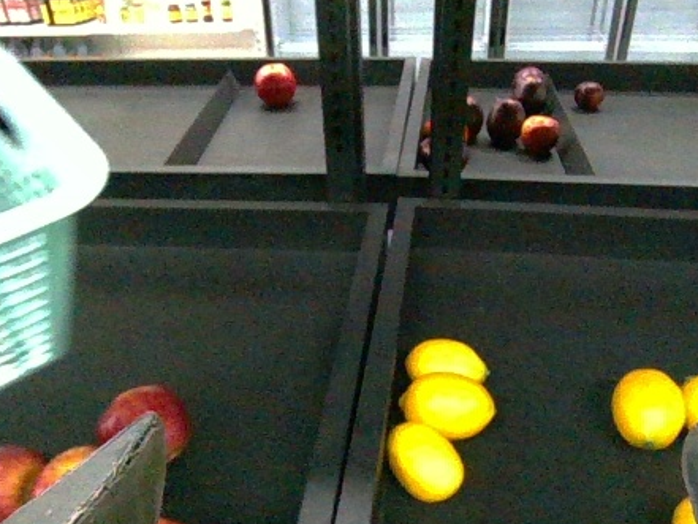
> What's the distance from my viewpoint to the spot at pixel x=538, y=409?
651 mm
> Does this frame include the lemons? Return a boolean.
true
